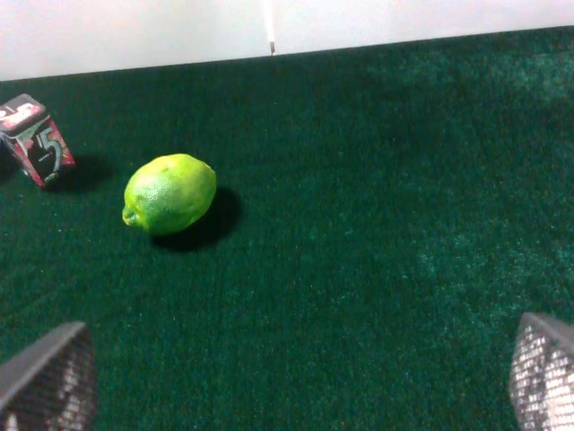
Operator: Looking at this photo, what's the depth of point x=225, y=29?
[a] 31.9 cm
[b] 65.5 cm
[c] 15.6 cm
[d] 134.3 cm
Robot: b
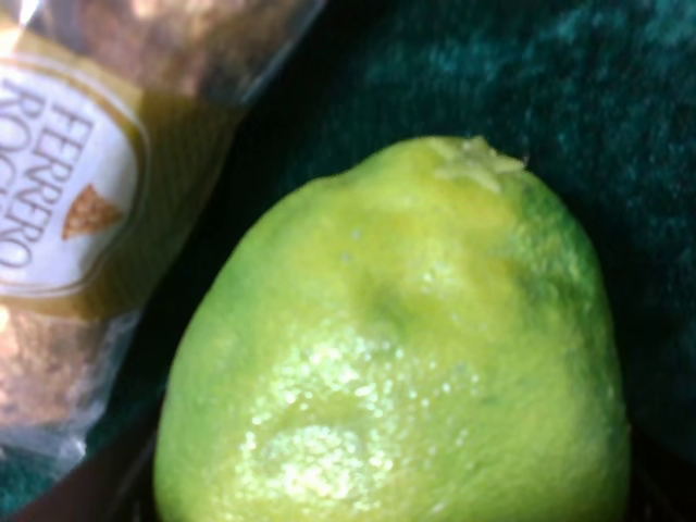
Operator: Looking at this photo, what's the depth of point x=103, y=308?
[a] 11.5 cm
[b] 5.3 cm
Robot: a
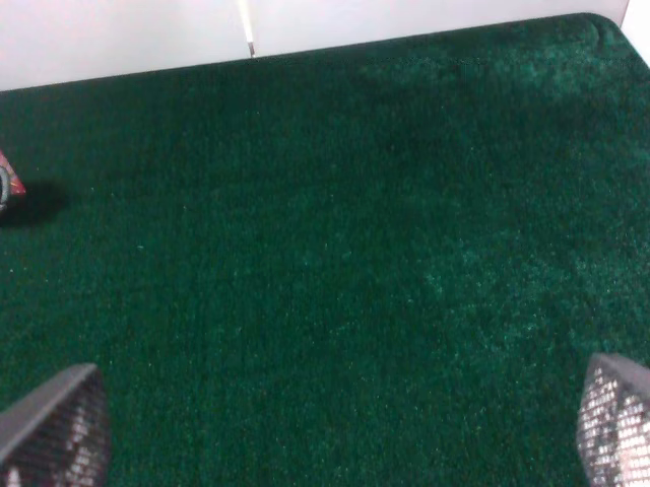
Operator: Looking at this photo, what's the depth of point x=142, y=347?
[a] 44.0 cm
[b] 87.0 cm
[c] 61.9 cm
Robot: a
